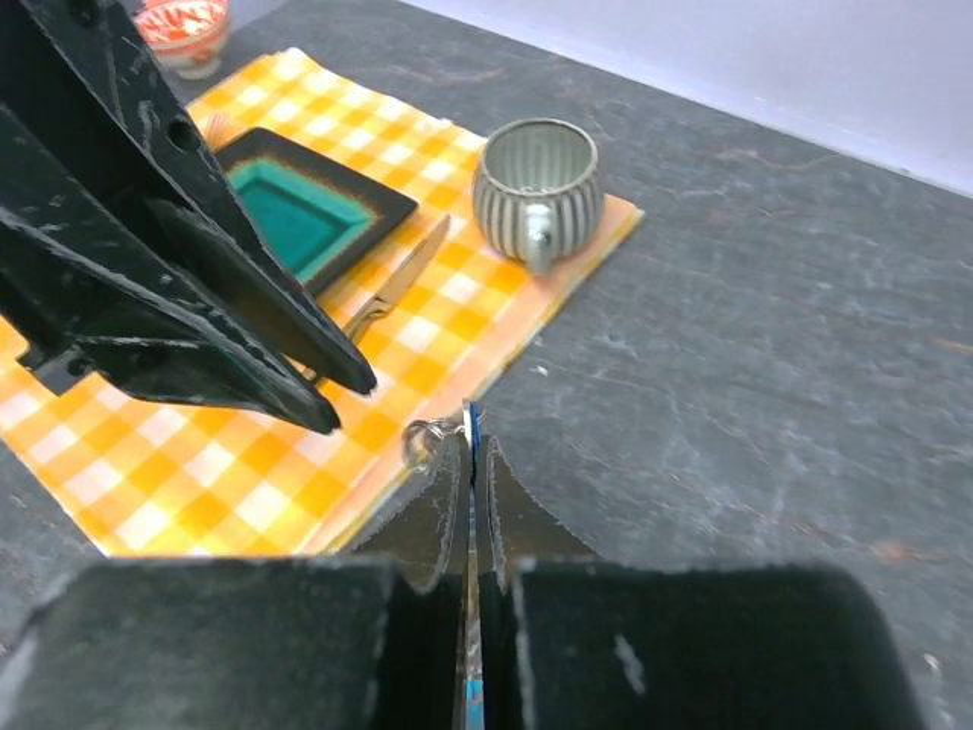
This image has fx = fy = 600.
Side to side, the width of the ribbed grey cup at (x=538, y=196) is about 9.5 centimeters.
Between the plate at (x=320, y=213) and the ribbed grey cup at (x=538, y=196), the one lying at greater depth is the plate.
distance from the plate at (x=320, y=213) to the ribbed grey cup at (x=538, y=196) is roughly 20.4 centimeters
